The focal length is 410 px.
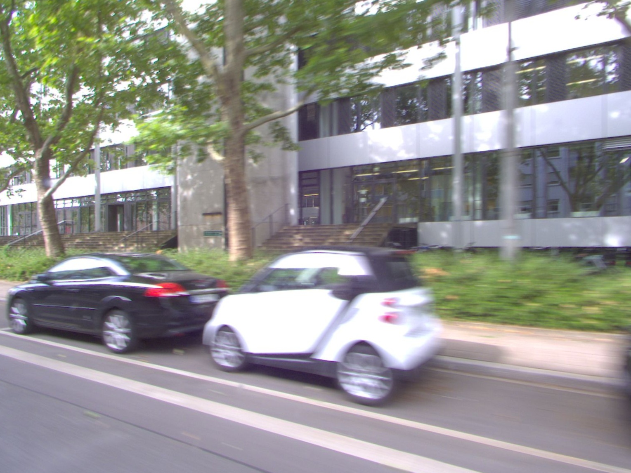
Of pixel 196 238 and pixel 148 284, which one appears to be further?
pixel 196 238

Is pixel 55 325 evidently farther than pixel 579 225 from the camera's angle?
No

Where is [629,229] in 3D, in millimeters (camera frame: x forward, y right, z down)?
(16461, 12391, -258)

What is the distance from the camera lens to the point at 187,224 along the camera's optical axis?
21.5 meters

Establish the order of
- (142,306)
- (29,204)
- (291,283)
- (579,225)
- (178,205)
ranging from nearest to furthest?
1. (291,283)
2. (142,306)
3. (579,225)
4. (178,205)
5. (29,204)

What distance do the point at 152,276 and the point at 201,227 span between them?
15.5 m

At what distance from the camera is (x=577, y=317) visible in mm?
6469

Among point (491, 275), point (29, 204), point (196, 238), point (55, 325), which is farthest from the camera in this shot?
point (29, 204)

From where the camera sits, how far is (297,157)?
64.0 feet

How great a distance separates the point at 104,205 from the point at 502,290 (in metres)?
33.6

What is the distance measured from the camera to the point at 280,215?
19722 mm

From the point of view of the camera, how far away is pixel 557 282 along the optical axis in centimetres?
713

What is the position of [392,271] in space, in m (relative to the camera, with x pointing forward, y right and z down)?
(4.20, 0.79, 0.34)

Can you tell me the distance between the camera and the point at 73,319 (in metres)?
6.30

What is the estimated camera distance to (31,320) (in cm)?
684

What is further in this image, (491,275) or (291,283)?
(491,275)

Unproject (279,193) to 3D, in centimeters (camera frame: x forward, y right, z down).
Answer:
(1974, -176, -202)

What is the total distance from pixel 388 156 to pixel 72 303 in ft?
57.7

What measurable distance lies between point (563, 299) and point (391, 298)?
4.33 meters

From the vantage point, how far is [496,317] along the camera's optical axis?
6972mm

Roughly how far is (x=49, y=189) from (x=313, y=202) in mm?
14758

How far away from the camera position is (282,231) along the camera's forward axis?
62.8 feet

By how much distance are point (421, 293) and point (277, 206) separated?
15.5 meters
